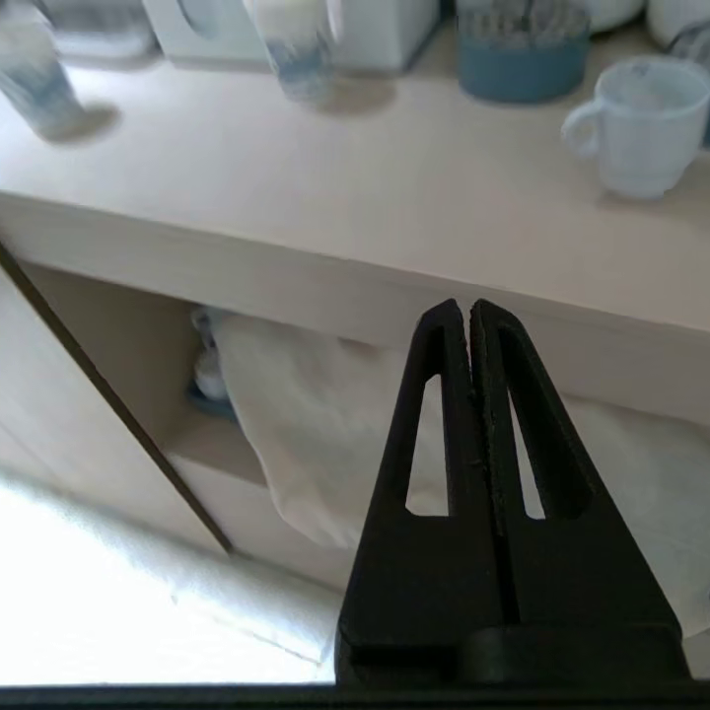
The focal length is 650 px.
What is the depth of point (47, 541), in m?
1.34
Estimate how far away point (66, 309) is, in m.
0.75
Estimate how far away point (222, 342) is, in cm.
88.5
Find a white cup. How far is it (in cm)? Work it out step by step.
Pixel: (636, 129)
Edge pixels: (598, 82), (693, 158)
Apparent size = √((693 - 598)² + (158 - 82)²) = 122 px
True size ≈ 8.1 cm
Depth = focal length · true size / apparent size = 650 · 8.1 / 122 = 43.2 cm
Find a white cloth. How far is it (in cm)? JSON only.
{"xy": [313, 383], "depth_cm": 83.6}
